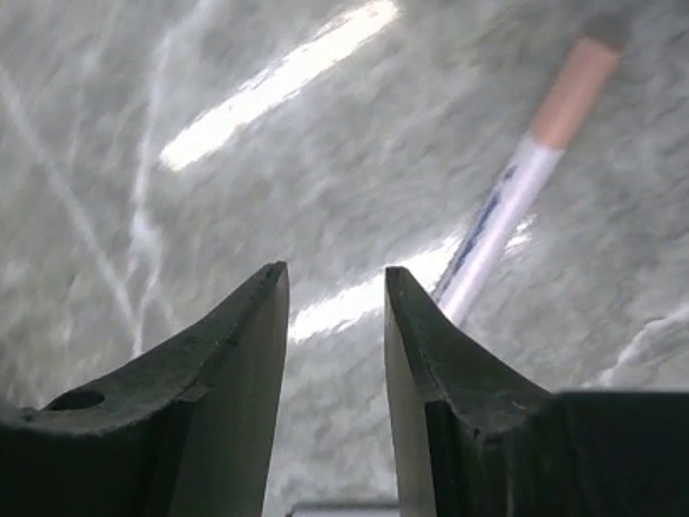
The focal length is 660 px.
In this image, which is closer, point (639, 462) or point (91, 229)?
point (639, 462)

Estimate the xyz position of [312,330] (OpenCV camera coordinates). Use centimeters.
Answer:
(-1.2, 2.7, 25.6)

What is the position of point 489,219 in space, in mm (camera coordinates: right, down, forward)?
(45, -12, 204)

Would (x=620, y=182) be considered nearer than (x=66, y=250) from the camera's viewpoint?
Yes

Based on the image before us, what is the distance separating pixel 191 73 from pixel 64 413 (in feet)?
0.56

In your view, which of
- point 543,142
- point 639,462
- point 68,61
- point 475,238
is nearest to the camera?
point 639,462

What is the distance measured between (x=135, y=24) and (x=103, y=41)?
0.01 metres

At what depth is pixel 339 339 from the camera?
0.25m

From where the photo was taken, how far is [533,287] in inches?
8.61

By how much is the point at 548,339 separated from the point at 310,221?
9.1 cm

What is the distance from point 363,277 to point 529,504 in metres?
0.20

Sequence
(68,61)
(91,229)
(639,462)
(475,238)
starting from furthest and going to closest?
(91,229)
(68,61)
(475,238)
(639,462)

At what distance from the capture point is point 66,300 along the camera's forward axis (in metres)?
0.29

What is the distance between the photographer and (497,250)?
0.680 ft

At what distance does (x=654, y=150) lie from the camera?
0.19m

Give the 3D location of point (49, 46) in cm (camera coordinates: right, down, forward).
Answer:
(-10.5, -7.6, 23.1)

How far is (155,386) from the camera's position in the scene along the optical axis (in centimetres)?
8.5

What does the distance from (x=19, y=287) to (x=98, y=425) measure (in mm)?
260

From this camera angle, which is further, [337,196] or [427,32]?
[337,196]

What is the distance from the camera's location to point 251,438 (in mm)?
115

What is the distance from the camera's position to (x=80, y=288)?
0.933ft

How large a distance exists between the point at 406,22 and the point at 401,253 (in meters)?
0.08

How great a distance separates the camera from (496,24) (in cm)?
18.2
